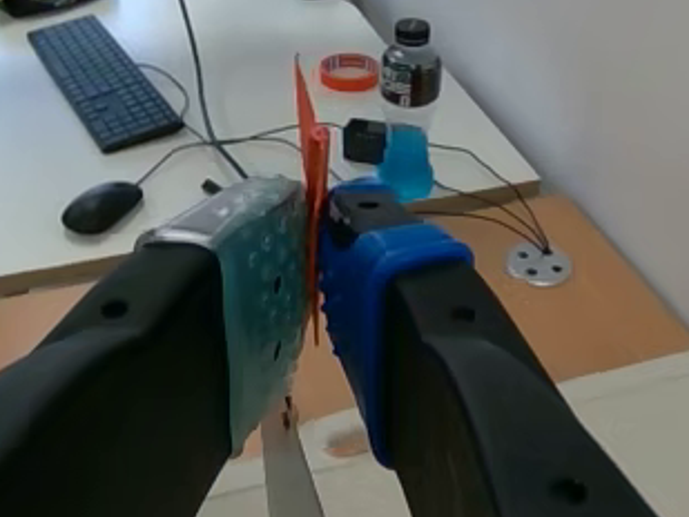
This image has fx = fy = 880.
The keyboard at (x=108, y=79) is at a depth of 50.3 in.
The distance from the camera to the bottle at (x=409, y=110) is 39.2 in.
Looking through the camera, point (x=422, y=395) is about 3.5 in away.
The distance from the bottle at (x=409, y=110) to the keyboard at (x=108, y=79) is 20.2 in.
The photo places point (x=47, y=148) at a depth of 45.5 in.
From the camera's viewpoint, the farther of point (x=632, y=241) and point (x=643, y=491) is point (x=632, y=241).
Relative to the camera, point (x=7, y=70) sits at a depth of 52.3 in.
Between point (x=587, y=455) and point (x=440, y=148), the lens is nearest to point (x=587, y=455).
